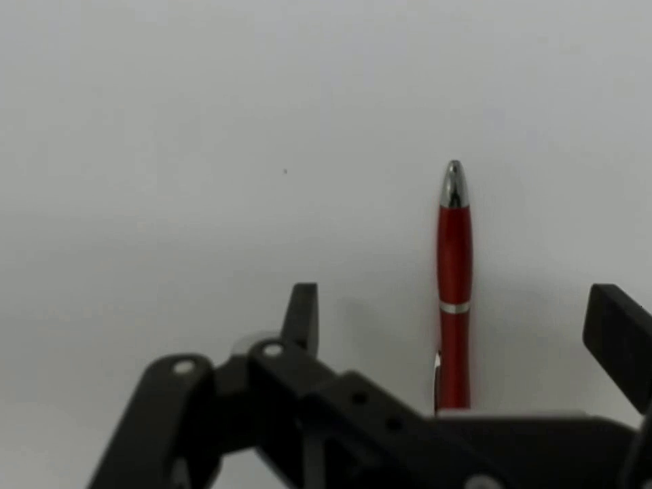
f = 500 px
[INFO] foreground pick, pixel (404, 31) vs pixel (131, 282): Pixel (404, 31).
[INFO] spatial distance pixel (404, 31) to pixel (362, 252): 3.0 inches.
[INFO] distance camera to pixel (362, 252): 7.3 inches.
[INFO] pixel (352, 84) z distance from camera: 6.4 inches.
[INFO] pixel (583, 246) distance to camera: 7.3 inches.
[INFO] sensor-to-pixel (445, 176) distance: 6.8 inches.
[INFO] distance from pixel (131, 282) to pixel (352, 84): 4.2 inches.
[INFO] pixel (301, 243) camera distance: 7.2 inches.
